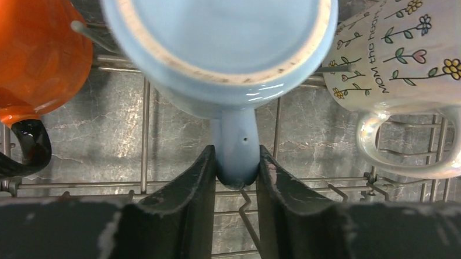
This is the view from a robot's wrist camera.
Ignoring left-right and up-down, how far ahead of the fingers along the gripper's axis is the orange mug near (40, 54) in mm?
About 11 millimeters.
State the lateral offset of the rack near (375, 184) with respect to the gripper tips. Report lengths in mm.
I'd say 135 millimeters to the right.
Determine if the end effector, advanced 10 millimeters along its pointing direction, would still be short of the rack near (375, 184). True or false?
True
Whether the orange mug near (40, 54) is to the gripper's right. True or false?
False
